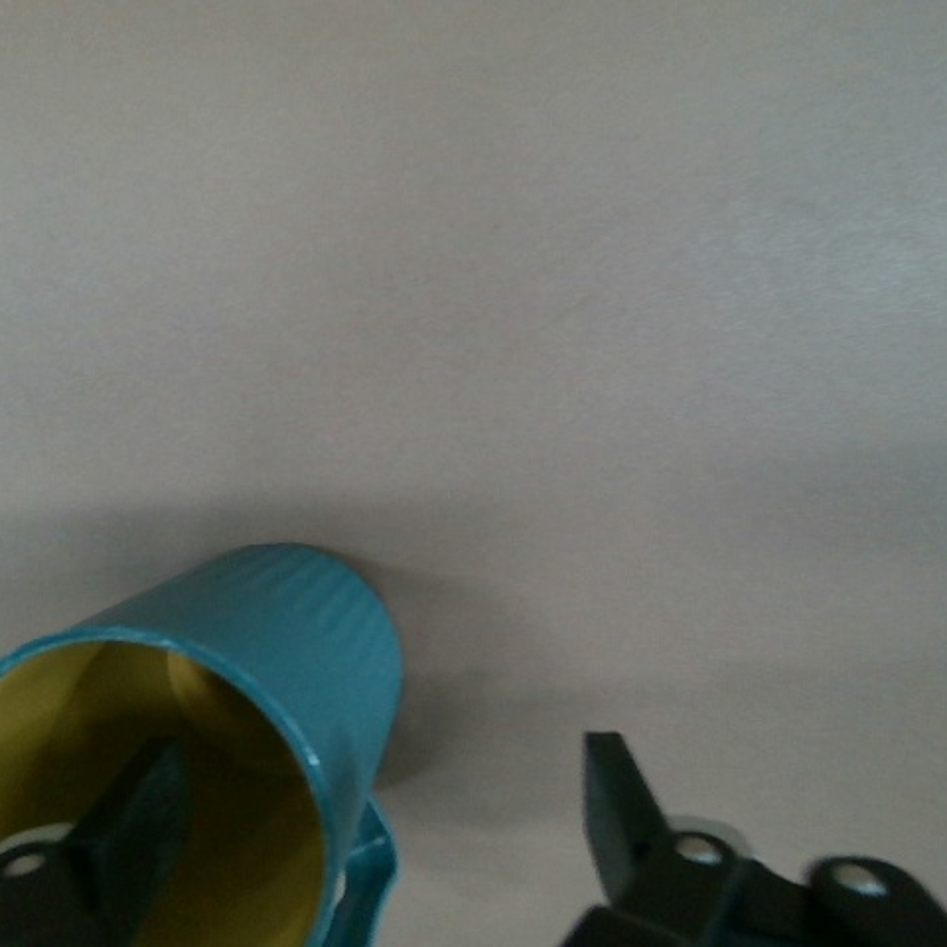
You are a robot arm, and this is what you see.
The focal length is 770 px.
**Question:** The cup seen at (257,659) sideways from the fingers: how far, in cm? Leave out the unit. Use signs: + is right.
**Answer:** -2.3

